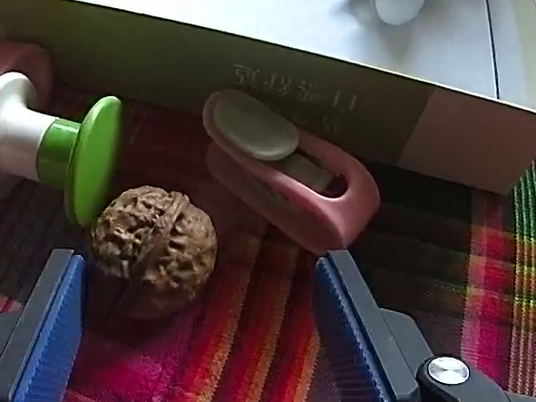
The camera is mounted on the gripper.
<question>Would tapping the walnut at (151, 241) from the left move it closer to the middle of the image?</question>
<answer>Yes.</answer>
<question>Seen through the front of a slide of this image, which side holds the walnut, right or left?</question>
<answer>Left.</answer>
